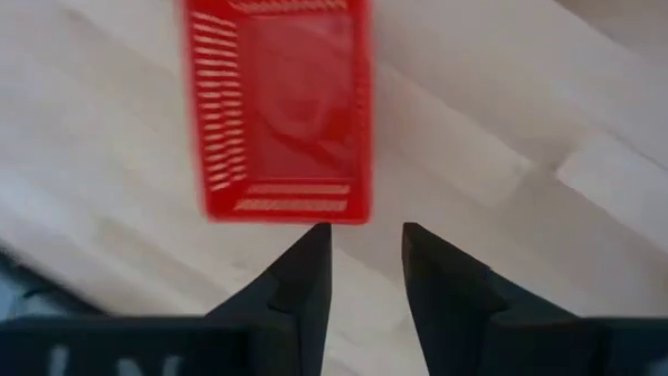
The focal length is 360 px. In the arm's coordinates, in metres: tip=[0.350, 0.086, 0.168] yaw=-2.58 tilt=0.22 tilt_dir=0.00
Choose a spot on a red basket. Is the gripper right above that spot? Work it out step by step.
Red basket: pixel (278, 27)
Going straight down, the gripper lands at: (392, 141)
Error right in the picture ≈ -0.086 m
Error up in the picture ≈ 0.085 m
Picture right, in the arm's axes = (cos(yaw), sin(yaw)) = (cos(-2.58), sin(-2.58)) = (-0.846, -0.533)
Picture up, in the arm's axes = (-sin(yaw), cos(yaw)) = (0.533, -0.846)
Move = error right * picture right + error up * picture up = -0.086 * (-0.846, -0.533) + 0.085 * (0.533, -0.846) = (0.118, -0.026) m
New position = tip + move = (0.350, 0.086) + (0.118, -0.026) = (0.468, 0.060) m
Distance to move = sqrt(0.118^2 + (-0.026)^2) = 0.121 m
Lined up (within 0.02 m)? 0.121 >= 0.02, so no
